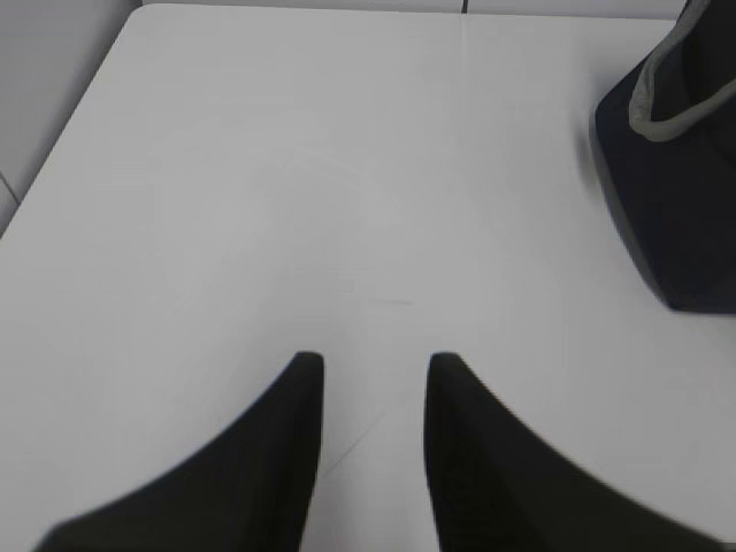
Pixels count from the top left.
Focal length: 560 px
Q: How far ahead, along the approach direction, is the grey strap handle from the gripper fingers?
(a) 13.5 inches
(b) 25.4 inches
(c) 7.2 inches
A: (a)
